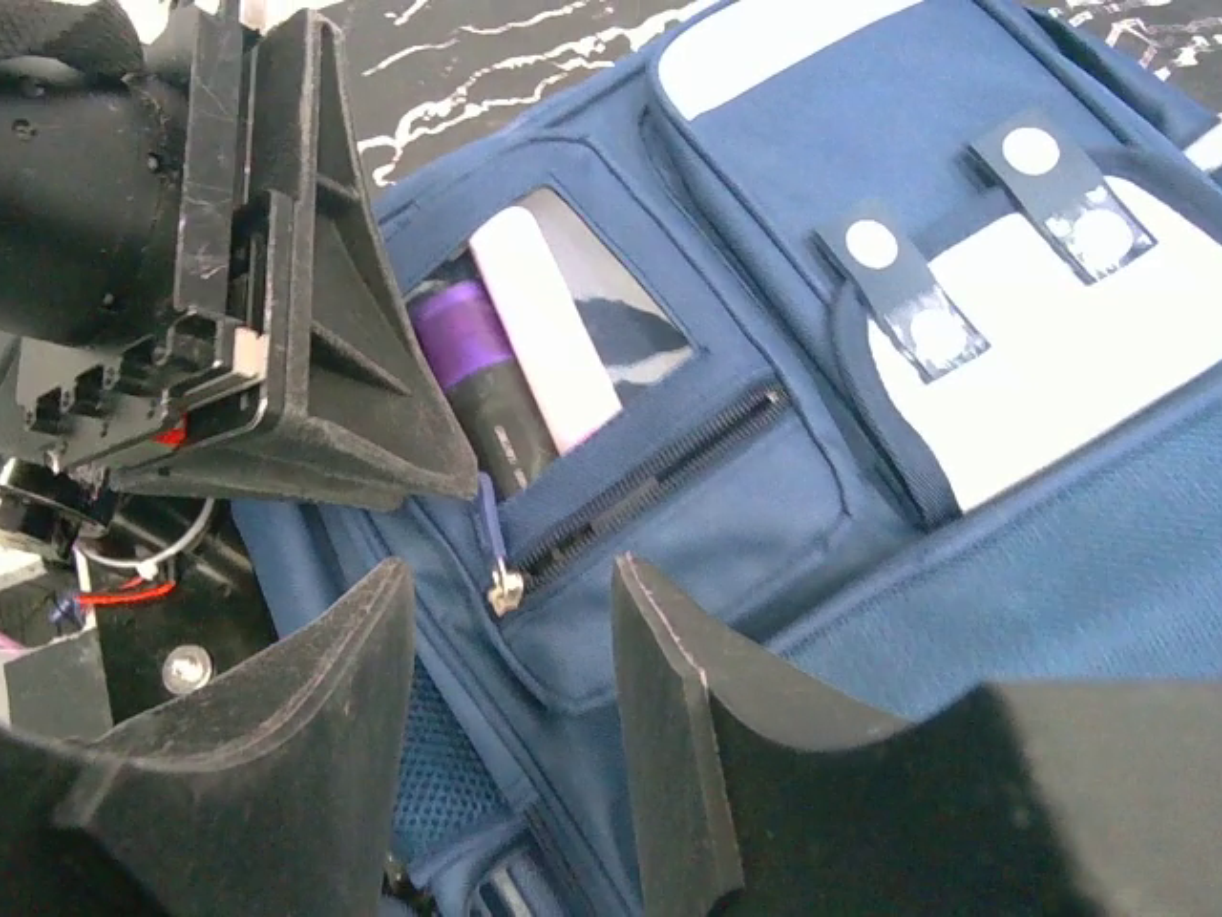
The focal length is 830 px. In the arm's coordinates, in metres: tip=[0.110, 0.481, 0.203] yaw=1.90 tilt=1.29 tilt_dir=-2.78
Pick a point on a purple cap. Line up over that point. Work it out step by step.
Purple cap: at (464, 342)
Going straight down, the gripper lands at: (531, 664)
Offset right in the picture: about -0.020 m
Offset up in the picture: about 0.103 m
Picture right, in the arm's axes = (cos(yaw), sin(yaw)) = (cos(1.90), sin(1.90)) = (-0.323, 0.946)
Picture up, in the arm's axes = (-sin(yaw), cos(yaw)) = (-0.946, -0.323)
Move = offset right * picture right + offset up * picture up = -0.020 * (-0.323, 0.946) + 0.103 * (-0.946, -0.323) = (-0.091, -0.052) m
Target = tip + move = (0.110, 0.481) + (-0.091, -0.052) = (0.019, 0.429) m
Length of the move = sqrt((-0.091)^2 + (-0.052)^2) = 0.105 m
Lined up before moving (within 0.02 m)? 0.105 >= 0.02, so no
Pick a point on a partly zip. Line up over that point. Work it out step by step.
Partly zip: at (699, 449)
Going straight down, the gripper lands at: (531, 664)
Offset right in the picture: about 0.051 m
Offset up in the picture: about 0.054 m
Picture right, in the arm's axes = (cos(yaw), sin(yaw)) = (cos(1.90), sin(1.90)) = (-0.323, 0.946)
Picture up, in the arm's axes = (-sin(yaw), cos(yaw)) = (-0.946, -0.323)
Move = offset right * picture right + offset up * picture up = 0.051 * (-0.323, 0.946) + 0.054 * (-0.946, -0.323) = (-0.068, 0.031) m
Target = tip + move = (0.110, 0.481) + (-0.068, 0.031) = (0.042, 0.512) m
Length of the move = sqrt((-0.068)^2 + 0.031^2) = 0.075 m
Lined up before moving (within 0.02 m)? 0.075 >= 0.02, so no
